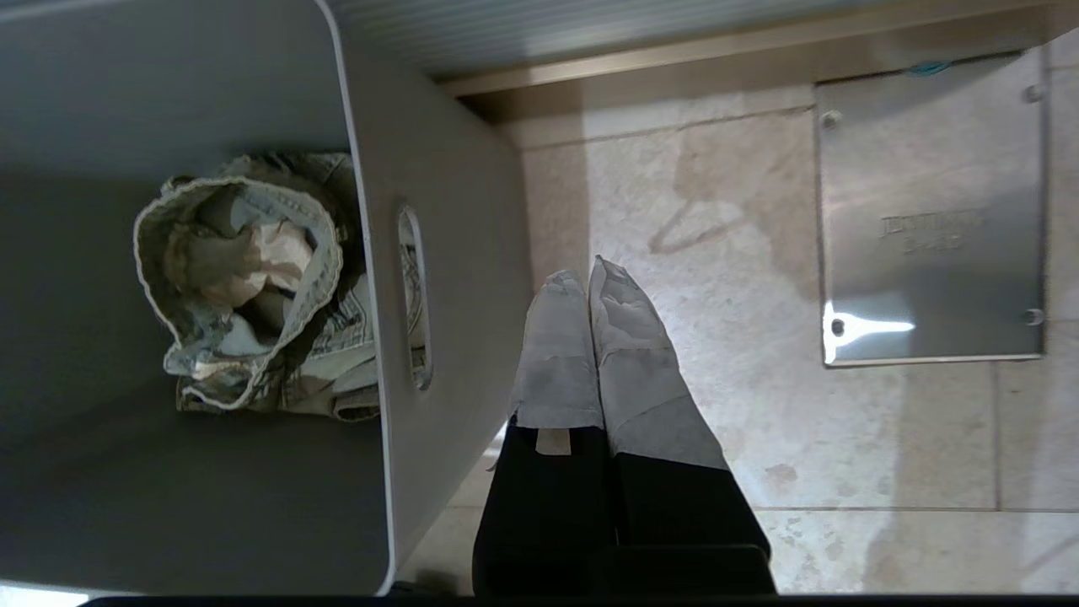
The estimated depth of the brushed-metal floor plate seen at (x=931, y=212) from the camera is 421 millimeters.
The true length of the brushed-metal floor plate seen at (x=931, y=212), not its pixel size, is 225 millimeters.
